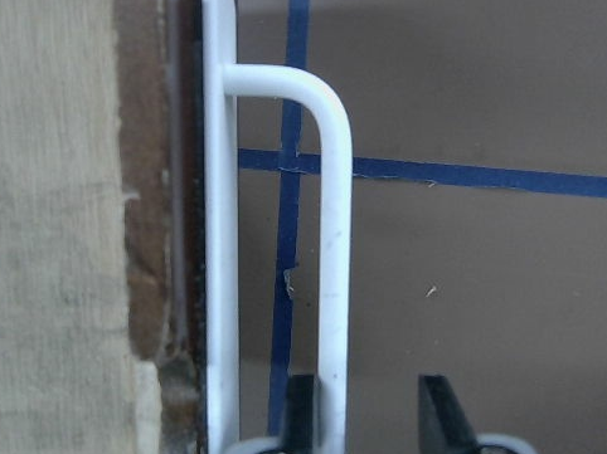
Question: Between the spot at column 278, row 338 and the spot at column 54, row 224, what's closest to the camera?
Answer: the spot at column 54, row 224

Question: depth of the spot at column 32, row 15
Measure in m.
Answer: 0.170 meters

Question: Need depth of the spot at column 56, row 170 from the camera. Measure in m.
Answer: 0.182 meters

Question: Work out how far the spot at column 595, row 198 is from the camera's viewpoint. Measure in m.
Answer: 0.264 meters

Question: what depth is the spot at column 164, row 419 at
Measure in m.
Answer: 0.146 meters

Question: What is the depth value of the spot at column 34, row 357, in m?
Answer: 0.201 meters

